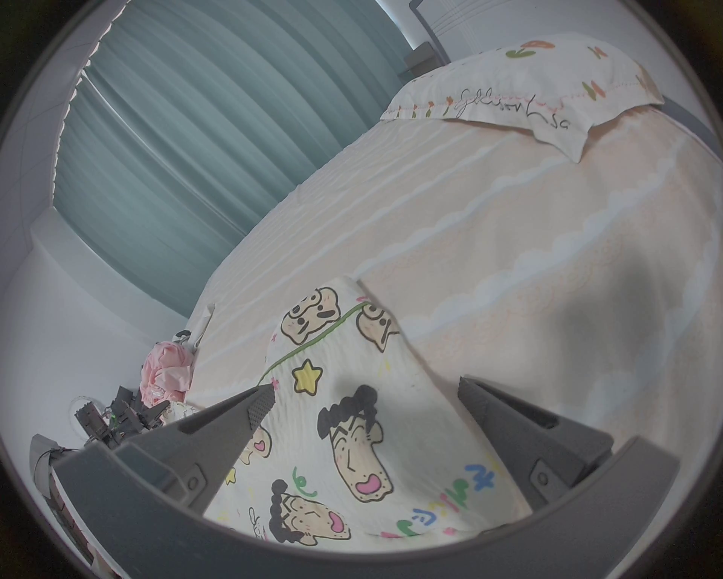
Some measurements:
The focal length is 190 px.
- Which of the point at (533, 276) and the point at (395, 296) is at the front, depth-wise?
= point at (533, 276)
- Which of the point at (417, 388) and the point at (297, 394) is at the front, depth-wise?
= point at (417, 388)
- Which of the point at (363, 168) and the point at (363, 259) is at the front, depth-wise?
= point at (363, 259)
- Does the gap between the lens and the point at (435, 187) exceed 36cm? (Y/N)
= N.
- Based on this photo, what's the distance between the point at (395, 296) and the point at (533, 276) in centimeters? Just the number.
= 8.9
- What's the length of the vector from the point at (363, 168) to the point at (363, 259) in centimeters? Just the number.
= 29.7
